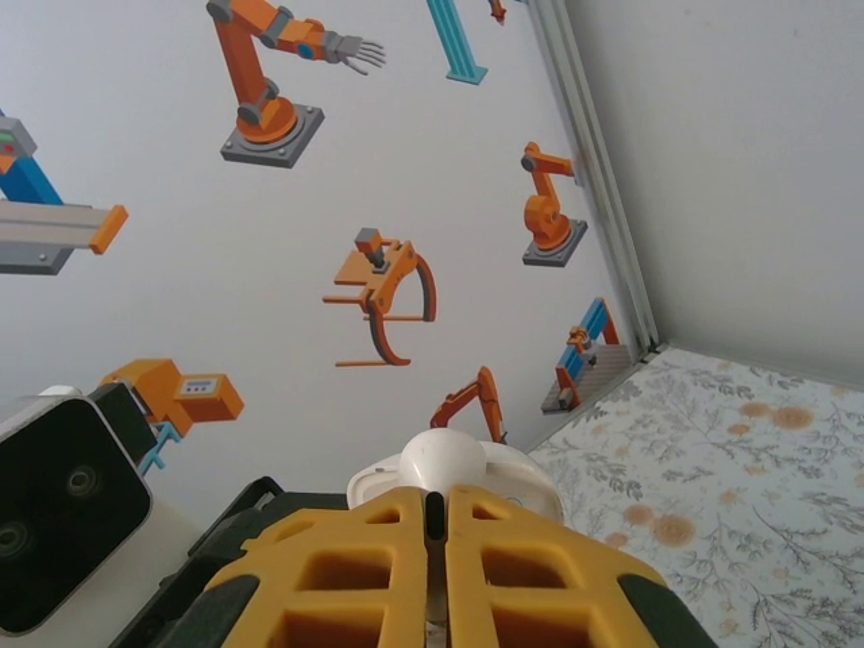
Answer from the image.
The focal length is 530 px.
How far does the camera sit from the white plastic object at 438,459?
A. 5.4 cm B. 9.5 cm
B
